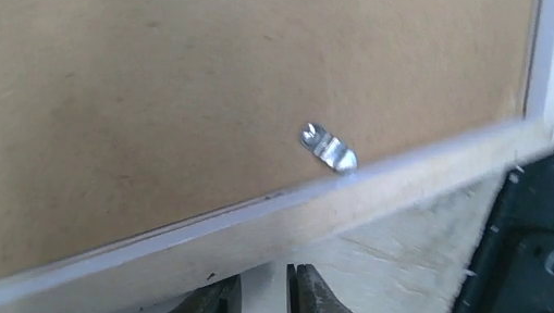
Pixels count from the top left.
Query: depth from camera for the surface at <127, 284>
Result: about 0.136 m
Query: Depth to the surface at <243, 238>, please.
Result: about 0.150 m
Query: Check whether the distance from the camera to the surface at <452, 89> exceeds 0.1 m. (Y/N)
Result: Y
Query: Estimate the camera's range to the surface at <477, 78>.
Result: about 0.186 m
